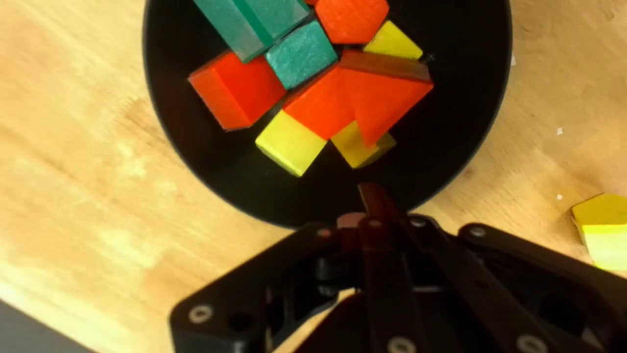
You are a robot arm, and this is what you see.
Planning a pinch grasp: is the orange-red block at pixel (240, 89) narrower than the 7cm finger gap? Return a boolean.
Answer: true
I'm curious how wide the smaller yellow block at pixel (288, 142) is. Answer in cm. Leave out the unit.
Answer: 3.3
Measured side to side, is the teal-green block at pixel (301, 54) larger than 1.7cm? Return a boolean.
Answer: true
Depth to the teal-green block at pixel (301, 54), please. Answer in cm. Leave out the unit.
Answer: 19.3
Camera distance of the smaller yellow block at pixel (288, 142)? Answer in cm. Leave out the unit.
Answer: 20.7
